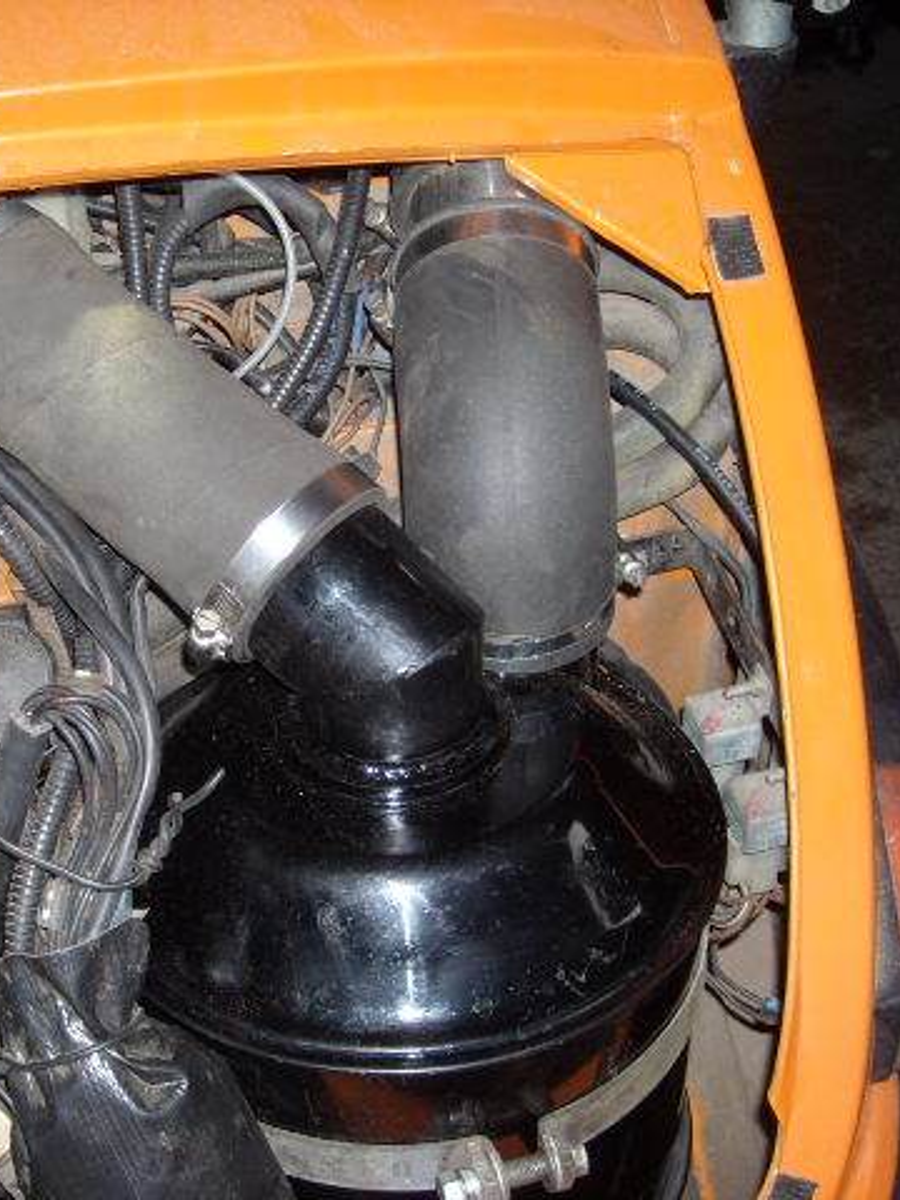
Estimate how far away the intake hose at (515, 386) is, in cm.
69.8
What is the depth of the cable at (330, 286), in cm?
81.5
